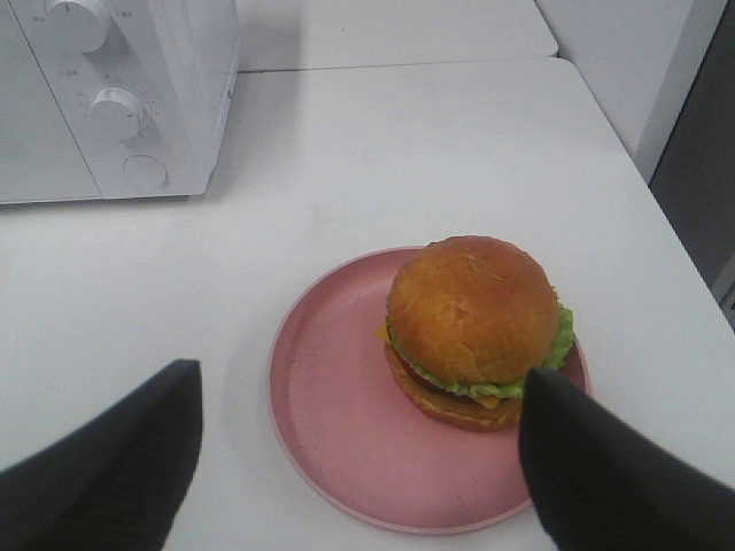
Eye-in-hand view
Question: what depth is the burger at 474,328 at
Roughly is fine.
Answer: 30 cm, roughly.

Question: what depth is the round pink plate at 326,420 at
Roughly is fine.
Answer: 36 cm, roughly.

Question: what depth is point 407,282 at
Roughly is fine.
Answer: 33 cm, roughly.

